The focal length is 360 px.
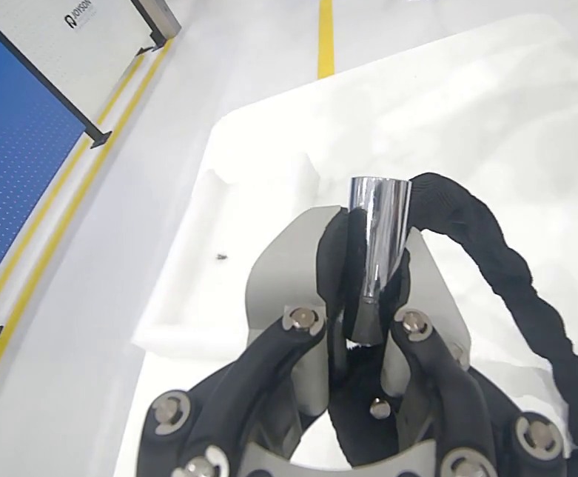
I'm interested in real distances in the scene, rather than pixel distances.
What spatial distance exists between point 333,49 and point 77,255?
179.5 cm

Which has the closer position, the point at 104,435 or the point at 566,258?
the point at 566,258

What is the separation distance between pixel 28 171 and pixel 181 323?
7.577 feet

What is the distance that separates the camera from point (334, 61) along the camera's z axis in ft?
6.482

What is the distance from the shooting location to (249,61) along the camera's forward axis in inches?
96.69

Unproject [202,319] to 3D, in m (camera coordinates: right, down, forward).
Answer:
(-0.096, 0.091, 0.411)

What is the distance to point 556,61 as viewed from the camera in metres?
0.413

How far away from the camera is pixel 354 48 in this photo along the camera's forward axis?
1.977 metres

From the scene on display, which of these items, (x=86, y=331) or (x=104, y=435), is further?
(x=86, y=331)

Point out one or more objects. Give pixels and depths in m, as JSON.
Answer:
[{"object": "lock", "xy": [380, 235], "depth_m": 0.100}, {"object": "shallow tray", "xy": [194, 256], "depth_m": 0.463}]

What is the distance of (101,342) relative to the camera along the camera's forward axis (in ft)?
4.691

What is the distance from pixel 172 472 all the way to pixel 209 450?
11 mm

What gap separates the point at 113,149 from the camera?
99.46 inches

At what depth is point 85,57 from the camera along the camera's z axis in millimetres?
2750

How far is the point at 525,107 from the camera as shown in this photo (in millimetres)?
394

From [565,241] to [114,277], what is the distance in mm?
1706

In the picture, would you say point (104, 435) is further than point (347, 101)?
Yes

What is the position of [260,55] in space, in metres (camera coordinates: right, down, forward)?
(-0.198, -1.246, 2.444)
